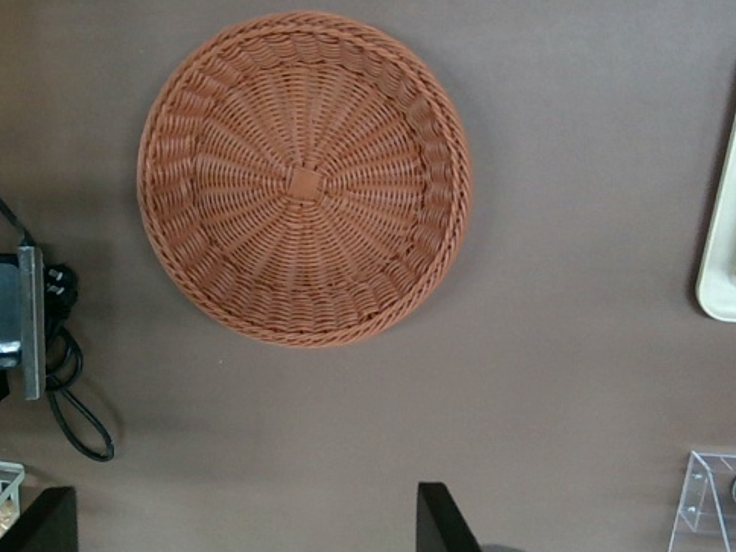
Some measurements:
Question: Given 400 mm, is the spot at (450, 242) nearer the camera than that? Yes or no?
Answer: no

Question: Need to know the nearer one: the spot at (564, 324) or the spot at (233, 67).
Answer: the spot at (233, 67)

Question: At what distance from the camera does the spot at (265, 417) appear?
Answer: 639 mm

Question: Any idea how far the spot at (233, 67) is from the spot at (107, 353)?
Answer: 332 mm

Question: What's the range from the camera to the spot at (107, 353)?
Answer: 619 mm

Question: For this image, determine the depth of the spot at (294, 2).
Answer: 513 mm

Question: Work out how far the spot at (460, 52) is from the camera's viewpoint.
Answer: 526 mm

